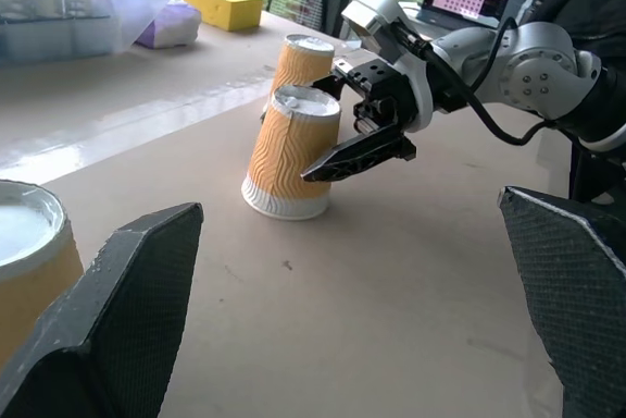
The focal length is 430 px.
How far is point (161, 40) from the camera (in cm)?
54.6
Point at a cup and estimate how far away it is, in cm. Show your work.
Pixel: (303, 118)
Endpoints: (282, 217), (300, 87)
Apparent size = √((300 - 282)² + (217 - 87)²) = 131 px
Actual size ≈ 9.6 cm
Distance from the camera = focal length × actual size / apparent size = 430 × 9.6 / 131 = 31.5 cm
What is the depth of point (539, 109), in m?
0.34
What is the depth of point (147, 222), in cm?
8.0
